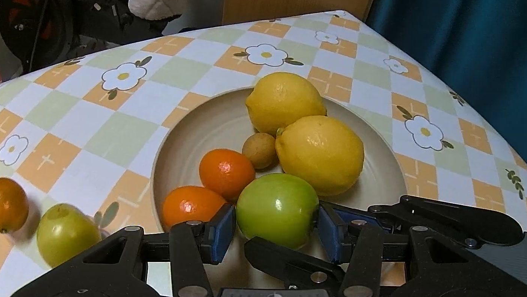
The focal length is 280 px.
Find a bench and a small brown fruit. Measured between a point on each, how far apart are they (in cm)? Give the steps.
Bench: at (94, 115), depth ≈ 23.9 cm
Small brown fruit: at (259, 151), depth ≈ 20.9 cm
Difference in the image plane ≈ 17.3 cm
Depth difference = 23.9 - 20.9 = 3.0 cm
Distance = √(difference in the image plane² + depth difference²) = √(17.3² + 3.0²) = 17.6 cm
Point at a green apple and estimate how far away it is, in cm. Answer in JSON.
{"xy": [277, 209], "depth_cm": 13.7}
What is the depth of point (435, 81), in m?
0.393
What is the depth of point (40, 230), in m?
0.122
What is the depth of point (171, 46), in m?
0.338
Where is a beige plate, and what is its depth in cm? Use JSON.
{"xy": [191, 130], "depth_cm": 22.2}
